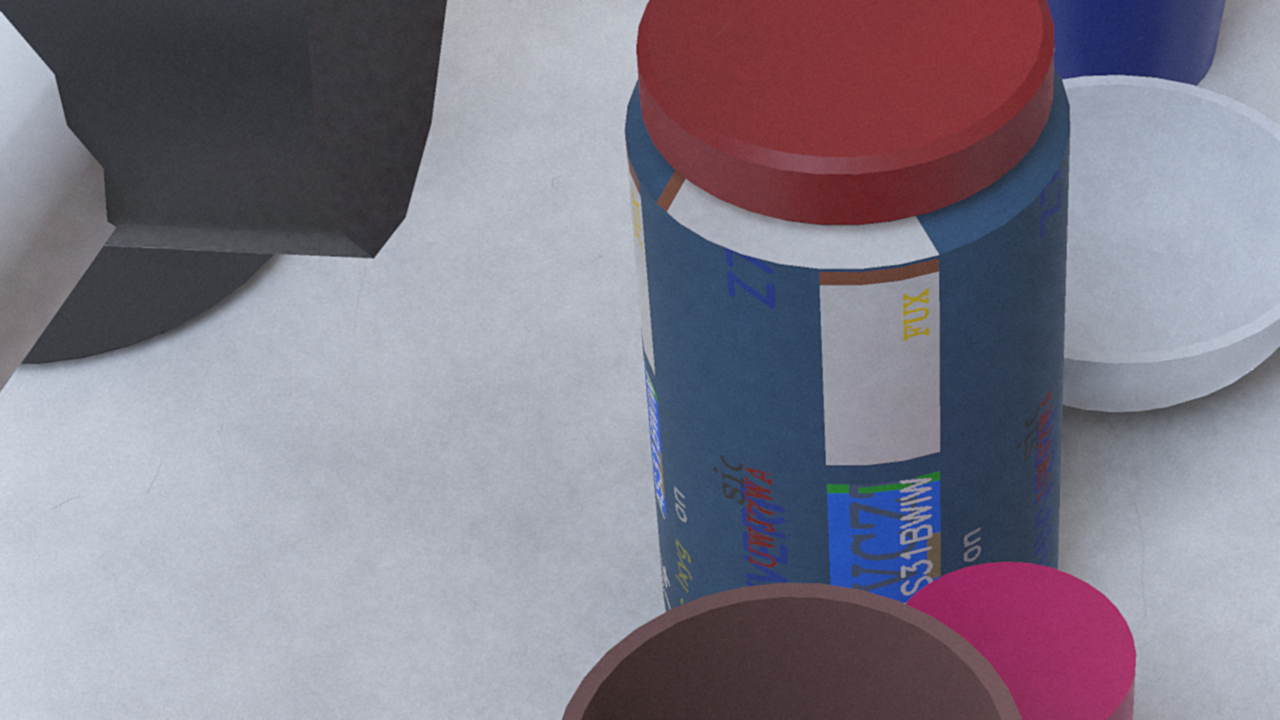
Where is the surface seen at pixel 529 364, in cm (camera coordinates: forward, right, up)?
(76.9, -2.3, -0.1)

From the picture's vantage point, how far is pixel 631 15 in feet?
2.793

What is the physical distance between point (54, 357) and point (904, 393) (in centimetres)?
22.8

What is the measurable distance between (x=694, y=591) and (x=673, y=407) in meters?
0.047

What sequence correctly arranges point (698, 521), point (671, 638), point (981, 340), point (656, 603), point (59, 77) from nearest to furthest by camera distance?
1. point (59, 77)
2. point (671, 638)
3. point (981, 340)
4. point (698, 521)
5. point (656, 603)

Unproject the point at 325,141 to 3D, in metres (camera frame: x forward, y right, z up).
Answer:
(0.439, -0.038, 0.026)

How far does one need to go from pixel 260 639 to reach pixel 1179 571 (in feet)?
0.596

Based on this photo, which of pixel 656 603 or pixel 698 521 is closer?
pixel 698 521

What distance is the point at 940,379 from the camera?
620mm

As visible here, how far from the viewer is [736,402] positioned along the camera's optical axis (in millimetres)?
629

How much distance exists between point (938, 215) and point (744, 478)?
0.068m

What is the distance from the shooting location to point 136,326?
0.773 metres

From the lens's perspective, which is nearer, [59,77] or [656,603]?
[59,77]

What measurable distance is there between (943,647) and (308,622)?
192mm

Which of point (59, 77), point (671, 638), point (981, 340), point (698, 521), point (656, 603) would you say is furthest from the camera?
point (656, 603)

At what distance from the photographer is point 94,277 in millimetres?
760

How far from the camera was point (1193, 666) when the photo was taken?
698 millimetres

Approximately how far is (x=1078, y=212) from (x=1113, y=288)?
21 millimetres

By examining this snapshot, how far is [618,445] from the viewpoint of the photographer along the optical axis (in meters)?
0.750

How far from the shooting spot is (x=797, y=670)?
0.583 meters

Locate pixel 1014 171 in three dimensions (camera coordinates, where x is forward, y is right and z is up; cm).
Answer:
(60.7, 6.3, 3.2)

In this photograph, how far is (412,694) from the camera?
705mm

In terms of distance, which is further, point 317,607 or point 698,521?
point 317,607
